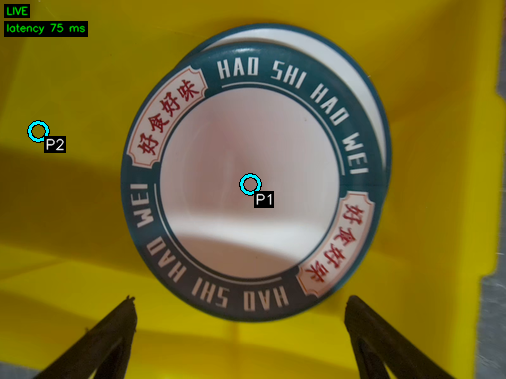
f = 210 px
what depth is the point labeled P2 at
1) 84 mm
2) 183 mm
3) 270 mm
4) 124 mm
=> 2) 183 mm
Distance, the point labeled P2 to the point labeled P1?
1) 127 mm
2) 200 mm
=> 2) 200 mm
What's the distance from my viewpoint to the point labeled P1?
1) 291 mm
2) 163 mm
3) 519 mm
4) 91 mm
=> 2) 163 mm
